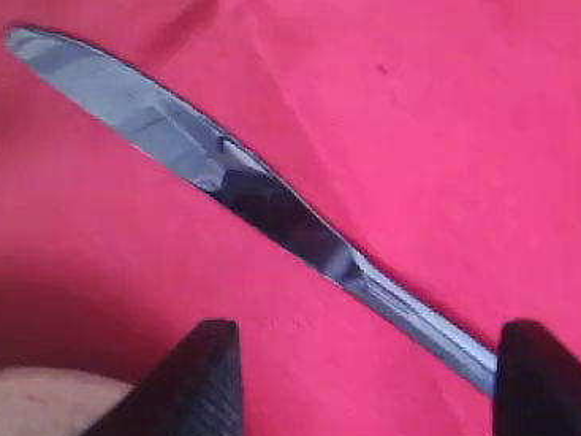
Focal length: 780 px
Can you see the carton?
nope

how far away is the surface at (81,56) from the surface at (331,65)
Around 64 mm.

Along the viewing direction, how far away is the knife near (228,181)?
Depth: 209 mm.

Is distance camera to the surface at (5,151) smaller than 460 mm?
yep

